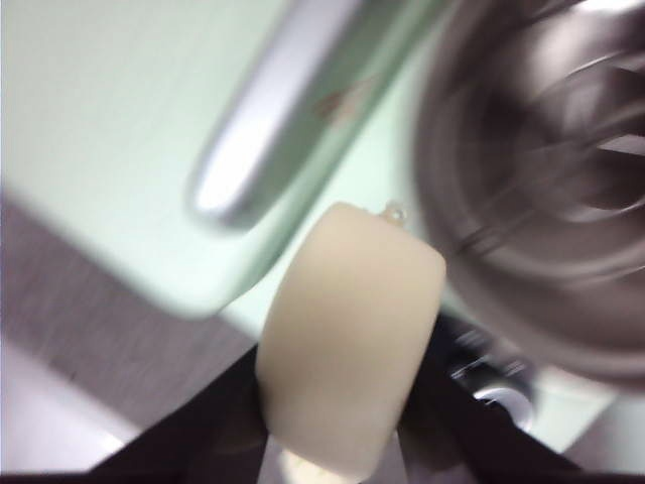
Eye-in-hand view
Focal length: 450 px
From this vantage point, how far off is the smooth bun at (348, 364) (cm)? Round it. about 8 centimeters
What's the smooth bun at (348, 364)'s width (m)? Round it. about 0.03 meters
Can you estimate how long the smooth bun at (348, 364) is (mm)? about 51 millimeters
